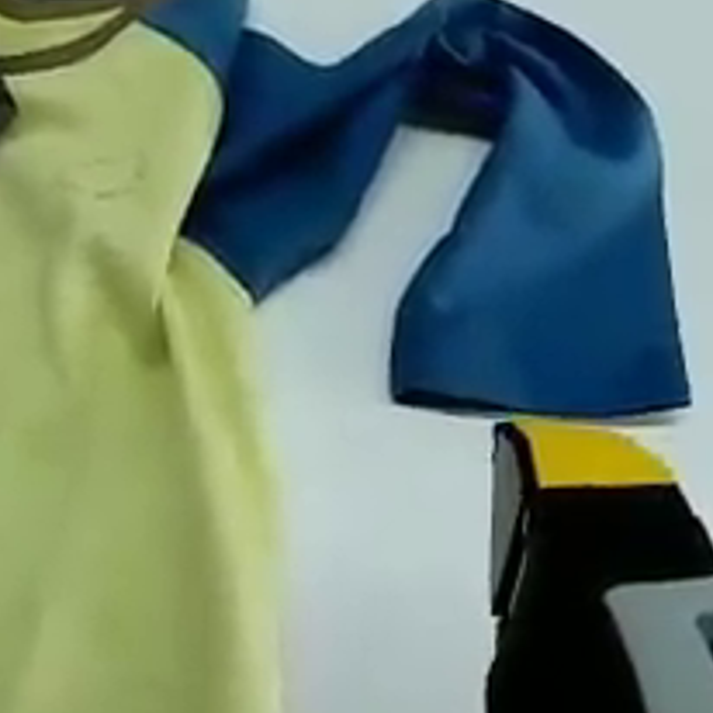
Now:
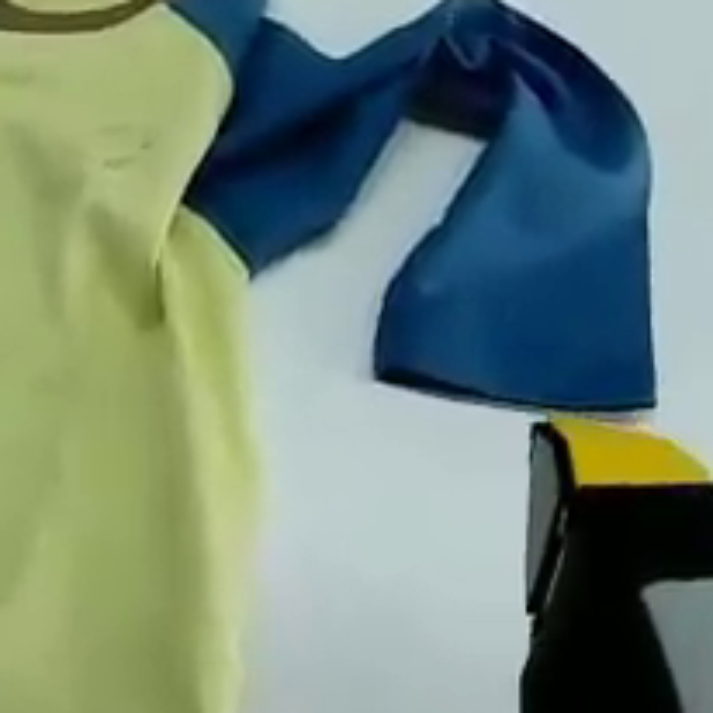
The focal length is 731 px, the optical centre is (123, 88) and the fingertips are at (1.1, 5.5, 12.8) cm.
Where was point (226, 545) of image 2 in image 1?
[251, 586]
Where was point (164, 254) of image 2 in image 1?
[165, 286]
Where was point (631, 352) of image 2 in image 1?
[658, 353]
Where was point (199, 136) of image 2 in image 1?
[193, 159]
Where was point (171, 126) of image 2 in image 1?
[163, 150]
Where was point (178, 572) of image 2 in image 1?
[202, 618]
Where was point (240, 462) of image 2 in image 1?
[260, 499]
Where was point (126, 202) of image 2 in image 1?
[123, 234]
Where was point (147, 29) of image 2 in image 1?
[127, 51]
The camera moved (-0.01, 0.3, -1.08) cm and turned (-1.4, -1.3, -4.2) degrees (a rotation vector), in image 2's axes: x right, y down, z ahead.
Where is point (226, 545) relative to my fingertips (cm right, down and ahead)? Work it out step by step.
In image 1: (251, 586)
Lens distortion: too large to triangulate
Estimated depth ≈ 15.6 cm
Right of the camera ≈ 2.6 cm
Down from the camera ≈ 11.4 cm
From the fingertips = (right, down, depth) - fingertips = (2.6, 11.4, 15.6) - (1.1, 5.5, 12.8) = (1.5, 5.9, 2.8) cm
Would closing now pinch that exact spot? no
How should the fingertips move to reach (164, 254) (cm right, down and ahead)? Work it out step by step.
In image 1: (165, 286)
Lens distortion: too large to triangulate
Estimated depth ≈ 22.2 cm
Right of the camera = (x - centre x) * depth / focal length = (164 - 123) * 22.2 / 731 = 1.2 cm
Down from the camera = (y - centre y) * depth / focal length = (254 - 88) * 22.2 / 731 = 5.0 cm
From the fingertips = (right, down, depth) - fingertips = (1.2, 5.0, 22.2) - (1.1, 5.5, 12.8) = (0.1, -0.5, 9.4) cm
Would closing now pinch that exact spot? no
